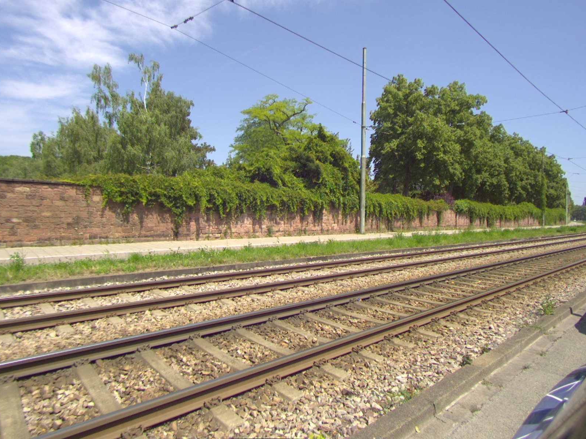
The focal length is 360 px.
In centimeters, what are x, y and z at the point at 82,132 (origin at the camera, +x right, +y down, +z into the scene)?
(-2181, -869, 3614)

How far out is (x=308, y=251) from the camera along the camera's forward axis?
470 inches

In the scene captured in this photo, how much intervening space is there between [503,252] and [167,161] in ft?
77.1

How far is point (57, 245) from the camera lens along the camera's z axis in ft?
38.2

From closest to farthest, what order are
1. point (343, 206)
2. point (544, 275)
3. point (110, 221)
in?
point (544, 275), point (110, 221), point (343, 206)

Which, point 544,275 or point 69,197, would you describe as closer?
point 544,275

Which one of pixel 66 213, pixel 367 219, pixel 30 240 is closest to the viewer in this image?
pixel 30 240

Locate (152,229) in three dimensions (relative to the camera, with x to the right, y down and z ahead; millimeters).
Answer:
(-5549, 367, 13939)

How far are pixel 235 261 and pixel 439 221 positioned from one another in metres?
28.1

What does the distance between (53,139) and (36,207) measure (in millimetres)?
47406

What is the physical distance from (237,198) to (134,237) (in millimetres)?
4929

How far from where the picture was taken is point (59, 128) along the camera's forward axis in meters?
35.9

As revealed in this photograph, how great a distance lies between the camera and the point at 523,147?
62788 mm

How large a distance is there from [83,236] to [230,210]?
246 inches

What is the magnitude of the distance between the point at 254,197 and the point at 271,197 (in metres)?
1.07

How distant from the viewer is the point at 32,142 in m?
70.9

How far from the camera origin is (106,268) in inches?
299

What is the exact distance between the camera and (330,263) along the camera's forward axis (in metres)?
11.0

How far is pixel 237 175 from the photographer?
18539 mm

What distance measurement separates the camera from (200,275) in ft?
26.1

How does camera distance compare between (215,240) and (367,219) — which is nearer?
(215,240)

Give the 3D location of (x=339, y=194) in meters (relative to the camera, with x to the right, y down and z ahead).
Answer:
(2.76, -1.47, 22.19)

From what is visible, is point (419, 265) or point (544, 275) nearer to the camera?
point (544, 275)
